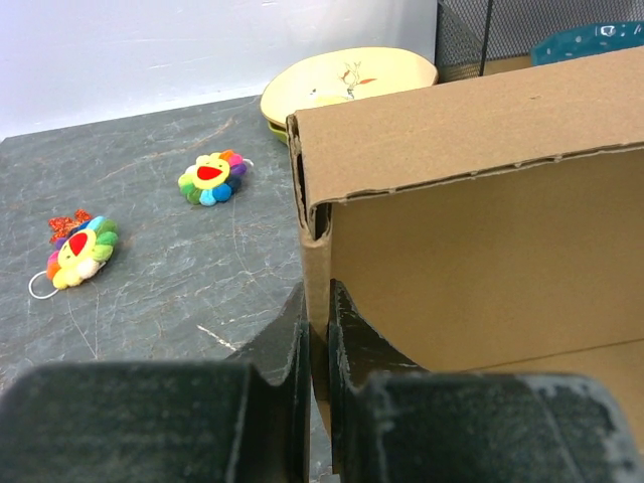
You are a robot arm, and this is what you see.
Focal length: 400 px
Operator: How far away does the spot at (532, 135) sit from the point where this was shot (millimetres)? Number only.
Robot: 99
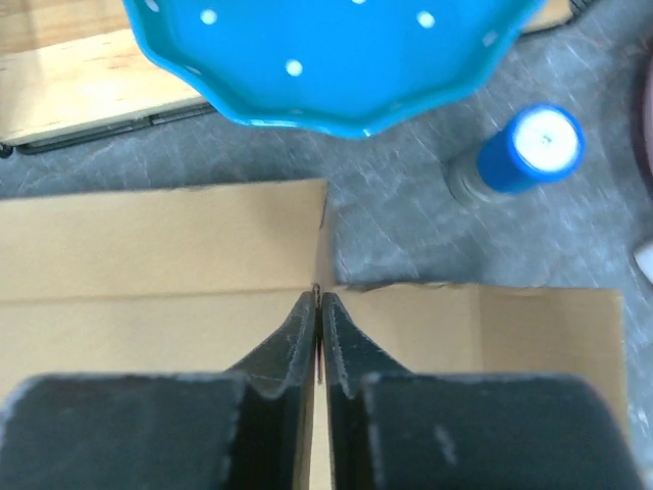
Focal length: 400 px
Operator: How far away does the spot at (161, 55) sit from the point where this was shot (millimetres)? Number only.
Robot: 168
